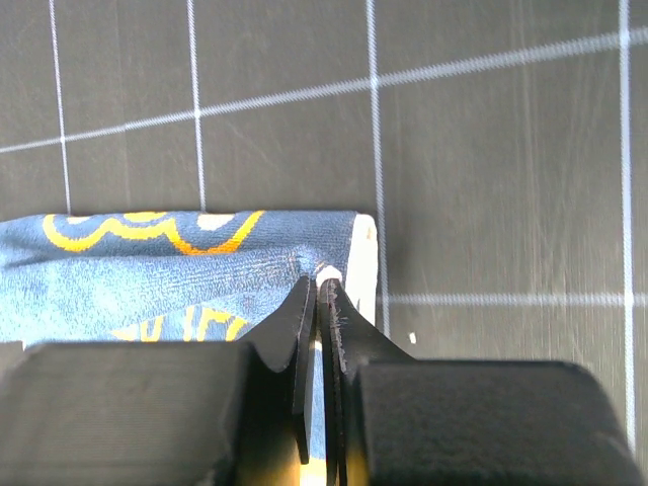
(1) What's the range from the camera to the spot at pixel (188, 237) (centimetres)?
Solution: 20.9
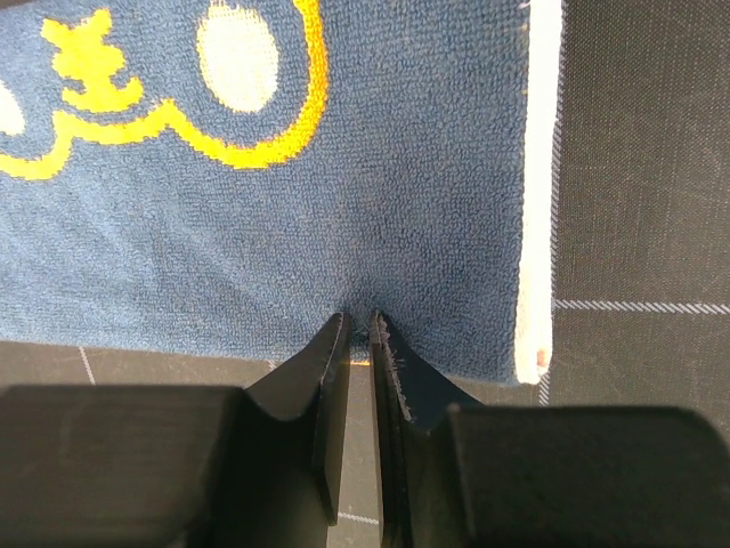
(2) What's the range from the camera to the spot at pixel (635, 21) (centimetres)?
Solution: 10.9
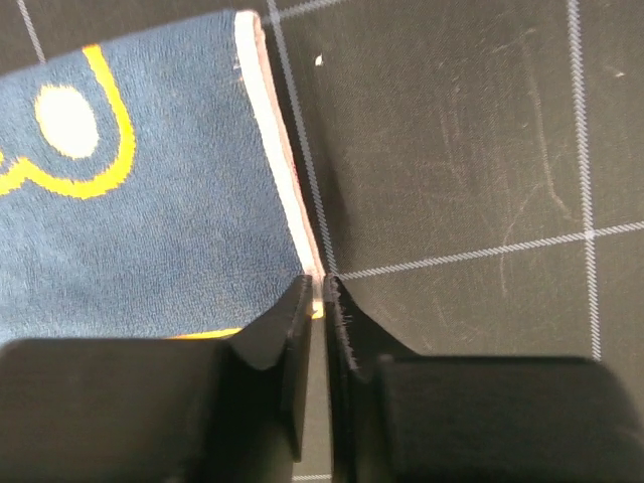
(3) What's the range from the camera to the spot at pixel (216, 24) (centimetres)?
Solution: 14.1
